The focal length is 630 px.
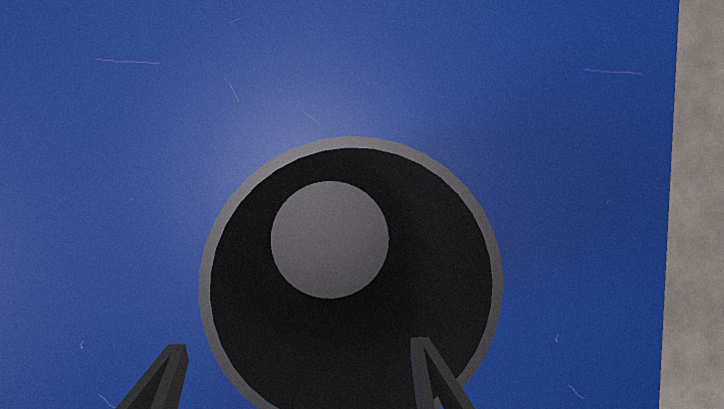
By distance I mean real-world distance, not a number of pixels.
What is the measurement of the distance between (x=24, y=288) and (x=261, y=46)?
14.4 cm

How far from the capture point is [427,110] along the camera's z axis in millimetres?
278

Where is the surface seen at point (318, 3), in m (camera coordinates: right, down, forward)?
(-0.019, -0.086, 0.270)

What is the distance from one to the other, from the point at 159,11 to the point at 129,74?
29mm

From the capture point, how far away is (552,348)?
29.2 centimetres

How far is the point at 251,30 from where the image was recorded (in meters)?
0.27

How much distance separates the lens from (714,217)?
1.26 meters

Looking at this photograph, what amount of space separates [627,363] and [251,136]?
0.659 feet

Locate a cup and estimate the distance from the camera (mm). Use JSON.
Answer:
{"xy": [348, 284], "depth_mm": 275}

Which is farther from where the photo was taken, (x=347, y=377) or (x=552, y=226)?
(x=552, y=226)

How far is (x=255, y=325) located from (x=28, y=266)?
0.12m

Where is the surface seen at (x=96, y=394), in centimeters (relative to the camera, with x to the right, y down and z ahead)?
(-11.5, 8.3, 27.1)

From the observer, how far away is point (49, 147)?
26.2 cm

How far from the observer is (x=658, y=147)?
0.29m

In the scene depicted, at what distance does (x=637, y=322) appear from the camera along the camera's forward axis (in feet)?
0.97

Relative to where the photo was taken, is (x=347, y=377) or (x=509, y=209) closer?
(x=347, y=377)

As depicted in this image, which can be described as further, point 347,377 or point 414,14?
point 414,14

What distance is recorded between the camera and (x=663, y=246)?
29.4cm
